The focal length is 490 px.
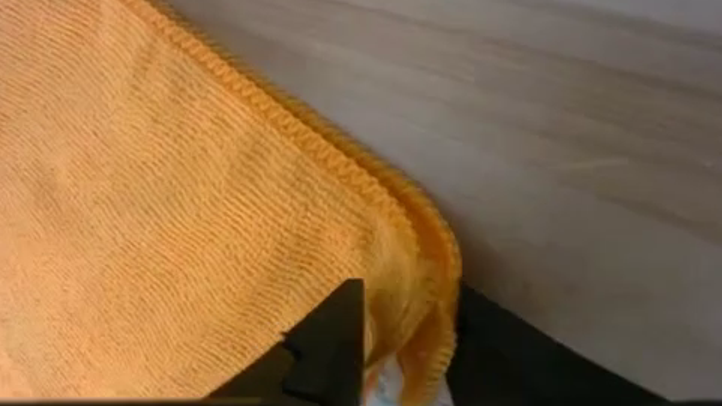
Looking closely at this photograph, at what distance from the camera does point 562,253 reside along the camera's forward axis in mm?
92

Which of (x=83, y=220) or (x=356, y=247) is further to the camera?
(x=83, y=220)

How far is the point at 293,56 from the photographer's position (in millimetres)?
113

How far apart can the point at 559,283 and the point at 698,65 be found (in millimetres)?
44

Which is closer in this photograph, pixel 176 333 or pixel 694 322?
pixel 694 322

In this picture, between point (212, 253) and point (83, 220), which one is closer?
point (212, 253)

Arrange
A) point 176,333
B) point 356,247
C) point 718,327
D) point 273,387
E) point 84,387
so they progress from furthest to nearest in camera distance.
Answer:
point 84,387
point 176,333
point 356,247
point 718,327
point 273,387

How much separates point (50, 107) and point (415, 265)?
0.12 meters

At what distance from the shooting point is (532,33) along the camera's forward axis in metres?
0.09

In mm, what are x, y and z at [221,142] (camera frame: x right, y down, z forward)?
(-34, -15, 119)

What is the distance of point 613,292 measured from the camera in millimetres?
89

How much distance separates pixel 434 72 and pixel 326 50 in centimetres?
2.6

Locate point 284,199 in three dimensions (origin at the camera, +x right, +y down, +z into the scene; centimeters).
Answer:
(-1.8, -0.1, 11.2)

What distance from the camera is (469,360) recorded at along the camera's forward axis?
3.31 inches

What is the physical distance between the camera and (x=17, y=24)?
0.488 ft

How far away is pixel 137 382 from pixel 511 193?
4.71 inches

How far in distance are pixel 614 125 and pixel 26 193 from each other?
0.558ft

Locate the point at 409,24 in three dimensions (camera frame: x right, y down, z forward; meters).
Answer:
(0.010, -0.036, 0.100)

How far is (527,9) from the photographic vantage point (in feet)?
0.30

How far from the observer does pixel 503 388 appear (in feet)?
0.23

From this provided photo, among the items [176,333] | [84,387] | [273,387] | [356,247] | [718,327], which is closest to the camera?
[273,387]

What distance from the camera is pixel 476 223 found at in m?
0.10
